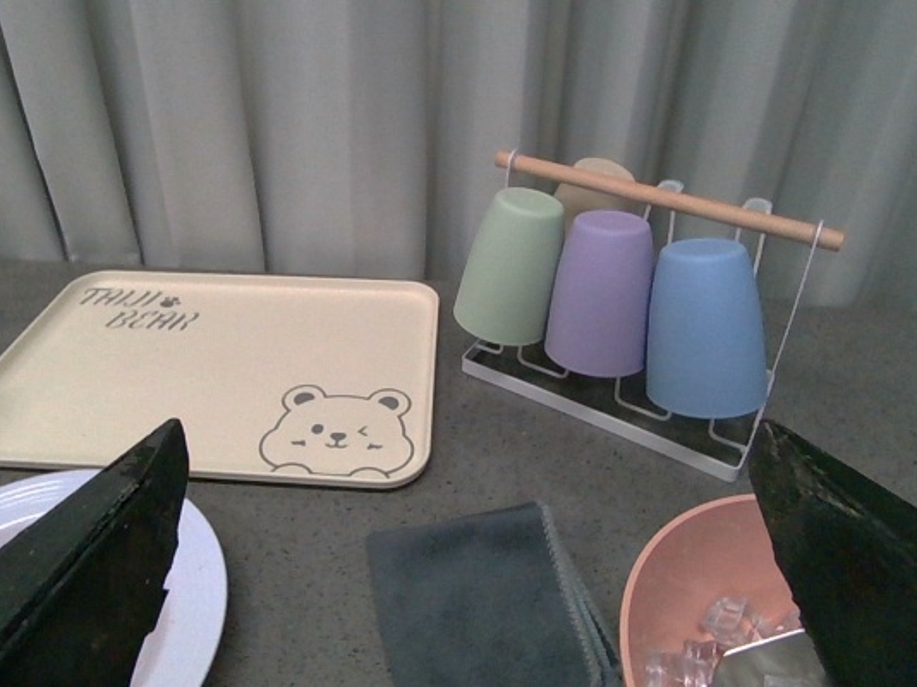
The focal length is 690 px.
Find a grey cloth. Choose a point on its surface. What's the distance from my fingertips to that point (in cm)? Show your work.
Where the fingertips would meet: pixel (452, 436), depth ≈ 10.0 cm
Grey cloth: pixel (476, 593), depth ≈ 40.0 cm
Ahead = object depth - fingertip depth = 40.0 - 10.0 = 30.0 cm
Right of the fingertips ≈ 3.8 cm
Down from the fingertips ≈ 16.0 cm
Total distance = √(ahead² + right² + down²) = √(30.0² + 3.8² + 16.0²) = 34.2 cm
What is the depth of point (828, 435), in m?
0.534
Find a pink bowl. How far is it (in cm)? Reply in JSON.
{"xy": [691, 586], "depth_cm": 34.9}
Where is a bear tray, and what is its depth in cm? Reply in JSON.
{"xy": [194, 361], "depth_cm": 61.5}
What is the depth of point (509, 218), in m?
0.506
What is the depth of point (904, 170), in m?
0.637
